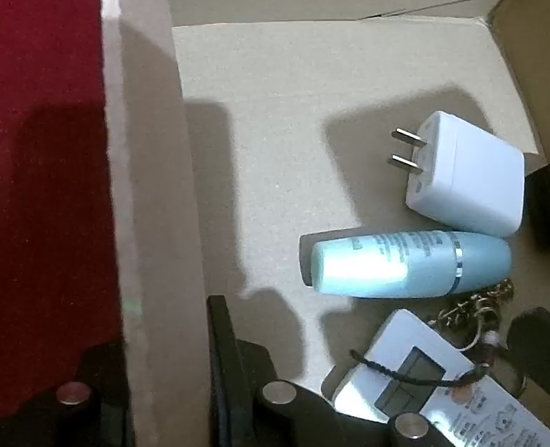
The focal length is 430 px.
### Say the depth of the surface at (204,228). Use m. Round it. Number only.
0.17

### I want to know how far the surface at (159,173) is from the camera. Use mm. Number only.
73

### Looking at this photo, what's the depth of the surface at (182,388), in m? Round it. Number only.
0.07

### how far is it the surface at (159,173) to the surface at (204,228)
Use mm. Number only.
98

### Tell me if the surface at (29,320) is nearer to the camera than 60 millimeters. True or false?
false

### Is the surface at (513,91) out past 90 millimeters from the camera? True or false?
true

